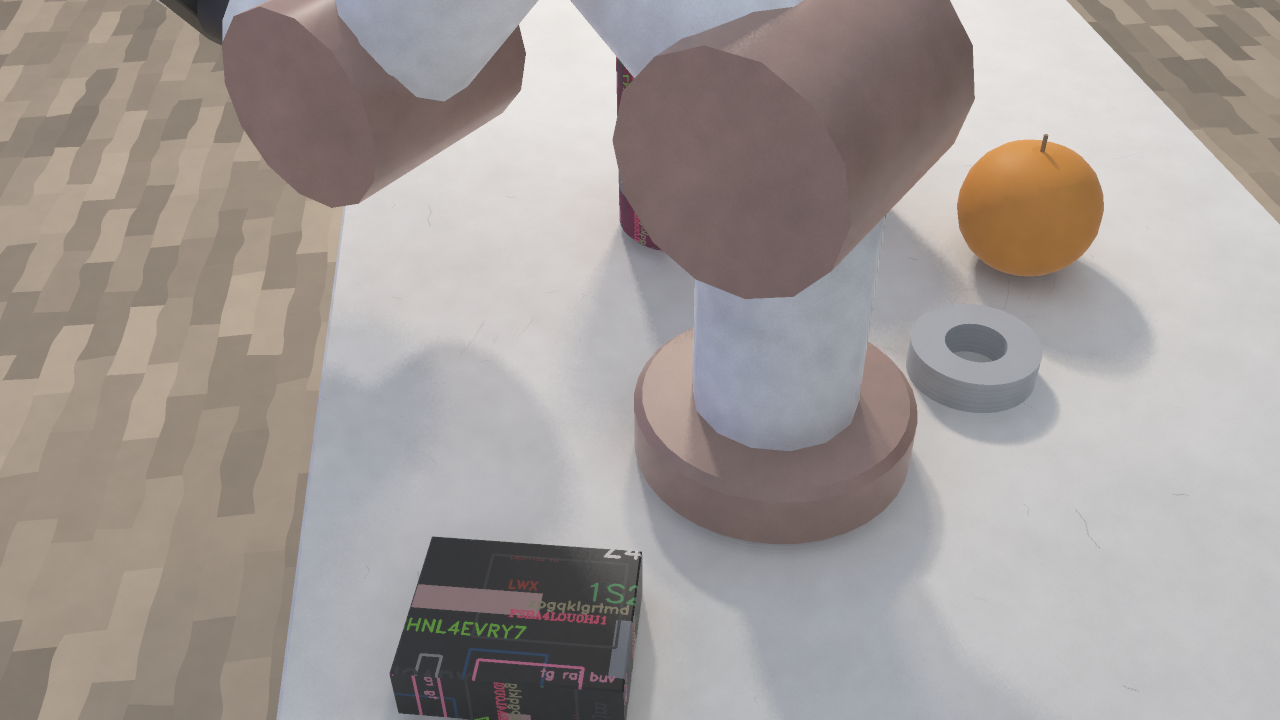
<question>The box at (520, 632) — depth? Report lengths in centimeters.</question>
<answer>47.5 centimetres</answer>
<question>Of the spot at pixel (476, 165) and the spot at pixel (190, 17), which one is farther from the camera?</question>
<answer>the spot at pixel (476, 165)</answer>
<question>Tell me which of the spot at pixel (385, 242) and the spot at pixel (104, 254) sits nearer to the lens.</question>
<answer>the spot at pixel (385, 242)</answer>
<question>how much farther is the spot at pixel (680, 270) compared to the spot at pixel (407, 658)
Report lengths in centimeters.</question>
<answer>24.4 centimetres</answer>
<question>Need depth of the spot at pixel (986, 93) from the camera. Report lengths in centimeters.</question>
<answer>87.7 centimetres</answer>
